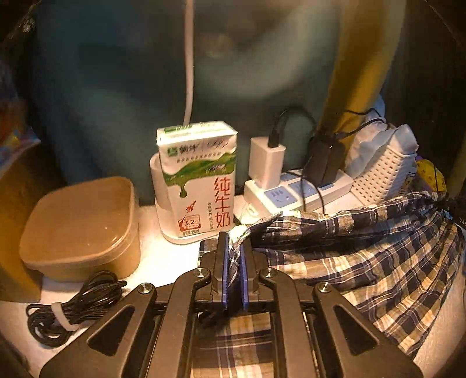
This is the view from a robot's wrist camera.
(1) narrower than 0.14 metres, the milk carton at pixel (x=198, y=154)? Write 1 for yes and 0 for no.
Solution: 1
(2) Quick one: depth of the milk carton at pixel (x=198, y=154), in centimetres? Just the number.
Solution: 14.3
